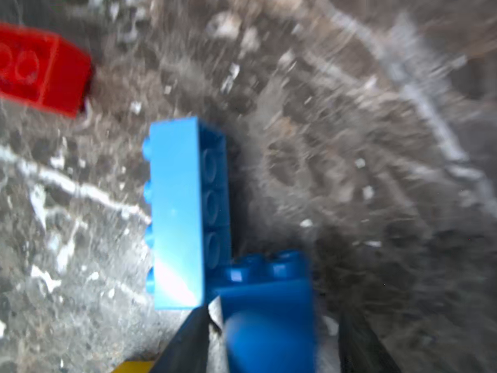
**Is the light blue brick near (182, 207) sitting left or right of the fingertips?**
left

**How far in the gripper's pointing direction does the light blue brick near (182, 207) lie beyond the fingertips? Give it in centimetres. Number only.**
2.0

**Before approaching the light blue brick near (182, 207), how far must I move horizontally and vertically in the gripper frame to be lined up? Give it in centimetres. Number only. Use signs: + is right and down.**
[-3.2, -2.9]

